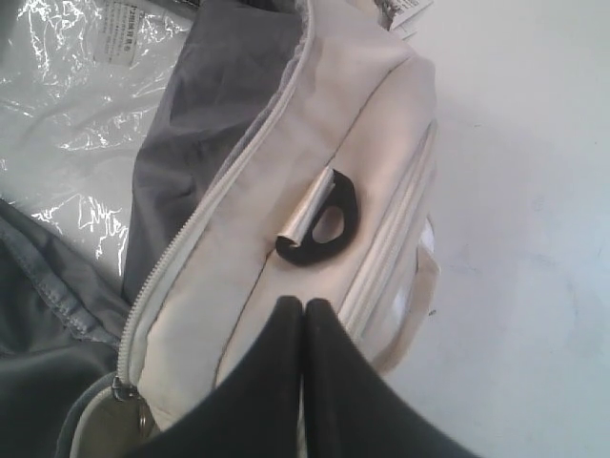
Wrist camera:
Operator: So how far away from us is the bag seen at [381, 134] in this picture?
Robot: 23.2 centimetres
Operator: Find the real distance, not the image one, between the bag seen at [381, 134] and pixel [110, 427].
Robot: 18.5 centimetres
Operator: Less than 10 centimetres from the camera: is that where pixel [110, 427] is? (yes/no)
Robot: no
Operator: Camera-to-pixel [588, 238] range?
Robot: 41.1 centimetres
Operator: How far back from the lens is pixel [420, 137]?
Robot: 23.3 centimetres
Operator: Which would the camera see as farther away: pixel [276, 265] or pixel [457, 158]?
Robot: pixel [457, 158]
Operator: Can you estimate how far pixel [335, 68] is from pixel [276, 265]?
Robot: 10.1 centimetres
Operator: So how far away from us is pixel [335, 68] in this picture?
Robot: 23.2 centimetres
